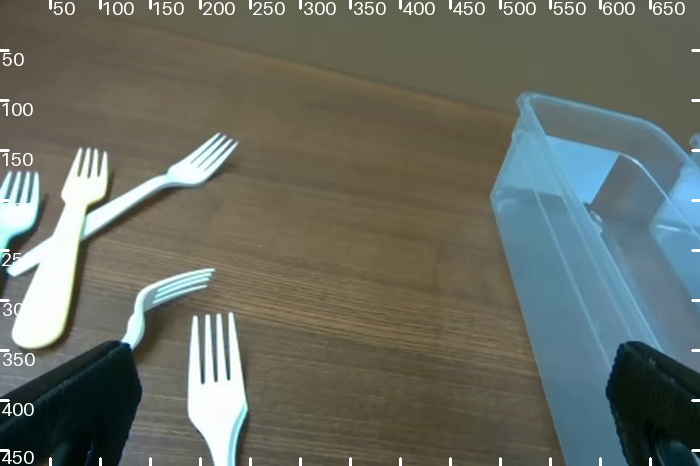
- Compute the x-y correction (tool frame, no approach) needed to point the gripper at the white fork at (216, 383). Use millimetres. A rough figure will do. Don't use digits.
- seventy-nine millimetres to the left; one hundred twenty-three millimetres down
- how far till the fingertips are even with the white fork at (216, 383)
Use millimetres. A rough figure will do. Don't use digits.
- one hundred nine millimetres
